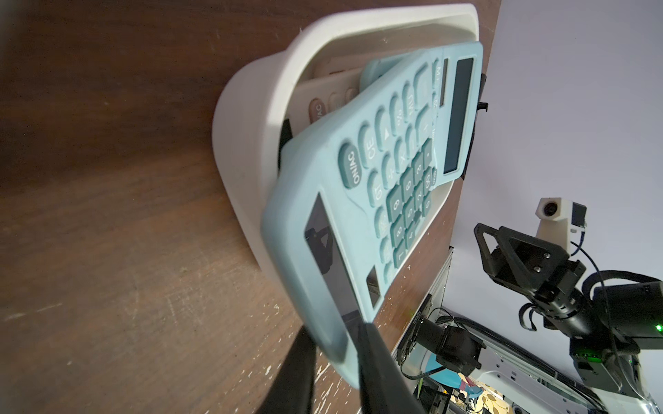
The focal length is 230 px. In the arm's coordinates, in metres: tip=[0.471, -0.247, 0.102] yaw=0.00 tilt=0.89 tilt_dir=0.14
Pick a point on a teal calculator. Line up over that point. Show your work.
Teal calculator: at (367, 161)
Going straight down, the gripper lands at: (334, 335)
Gap right in the picture ≈ 0.030 m
Gap up in the picture ≈ 0.061 m
Picture right, in the arm's axes = (cos(yaw), sin(yaw)) = (cos(0.00), sin(0.00)) = (1.000, 0.000)
Picture up, in the arm's axes = (-sin(yaw), cos(yaw)) = (0.000, 1.000)
Move = gap right * picture right + gap up * picture up = 0.030 * (1.000, 0.000) + 0.061 * (0.000, 1.000) = (0.030, 0.061) m
New position = tip + move = (0.471, -0.247) + (0.030, 0.061) = (0.501, -0.186) m
Distance to move = sqrt(0.030^2 + 0.061^2) = 0.068 m
Lined up before moving (within 0.02 m)? 0.068 >= 0.02, so no
